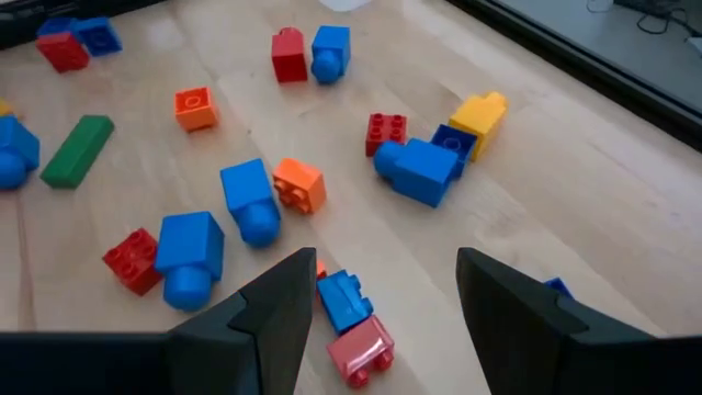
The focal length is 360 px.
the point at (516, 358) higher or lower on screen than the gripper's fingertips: lower
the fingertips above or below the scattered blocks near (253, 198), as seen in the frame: below
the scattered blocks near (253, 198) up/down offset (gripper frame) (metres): down 0.029
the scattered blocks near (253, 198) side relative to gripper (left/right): left
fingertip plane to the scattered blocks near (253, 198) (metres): 0.133
